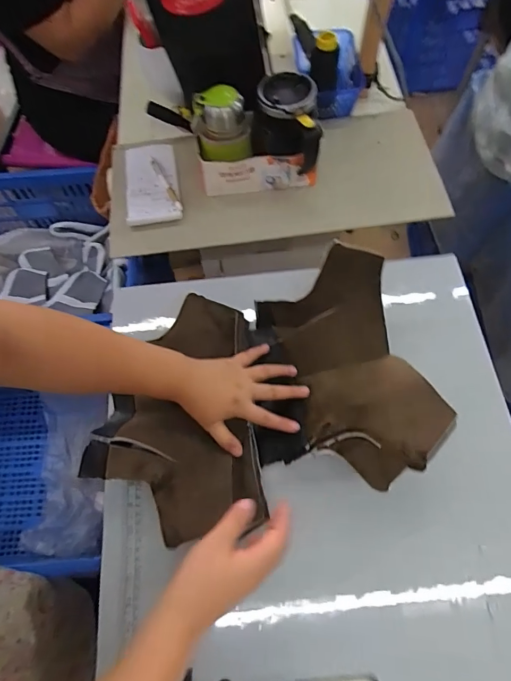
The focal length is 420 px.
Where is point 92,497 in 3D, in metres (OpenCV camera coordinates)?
(-0.326, 0.313, 0.838)

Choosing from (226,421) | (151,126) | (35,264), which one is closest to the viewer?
(226,421)

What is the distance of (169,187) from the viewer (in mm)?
695

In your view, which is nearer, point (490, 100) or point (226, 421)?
point (226, 421)

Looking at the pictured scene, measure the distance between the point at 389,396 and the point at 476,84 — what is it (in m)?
1.009

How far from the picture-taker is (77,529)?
790mm

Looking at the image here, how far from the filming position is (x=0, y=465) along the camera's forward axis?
38.72 inches

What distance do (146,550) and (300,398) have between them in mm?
261

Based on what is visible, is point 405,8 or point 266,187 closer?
point 266,187

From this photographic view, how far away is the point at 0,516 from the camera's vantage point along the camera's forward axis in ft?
3.077

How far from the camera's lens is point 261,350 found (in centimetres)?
57.3

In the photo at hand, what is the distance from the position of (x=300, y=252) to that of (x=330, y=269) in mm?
349

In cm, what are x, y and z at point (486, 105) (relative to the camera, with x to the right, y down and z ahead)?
(51.8, -52.6, 94.1)

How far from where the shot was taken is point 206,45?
577 mm

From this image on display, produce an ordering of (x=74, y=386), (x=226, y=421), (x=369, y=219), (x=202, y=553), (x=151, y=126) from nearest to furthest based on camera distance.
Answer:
(x=202, y=553) → (x=74, y=386) → (x=226, y=421) → (x=369, y=219) → (x=151, y=126)

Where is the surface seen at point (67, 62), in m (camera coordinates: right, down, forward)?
(-0.411, -0.608, 0.920)

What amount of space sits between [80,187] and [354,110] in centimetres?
63.5

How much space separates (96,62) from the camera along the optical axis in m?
0.905

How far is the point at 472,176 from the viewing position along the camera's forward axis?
1.050 meters

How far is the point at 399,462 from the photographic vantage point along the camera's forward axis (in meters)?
0.465

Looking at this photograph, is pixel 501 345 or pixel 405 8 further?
pixel 405 8

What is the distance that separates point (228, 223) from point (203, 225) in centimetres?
4.1

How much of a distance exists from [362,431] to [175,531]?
0.762 ft
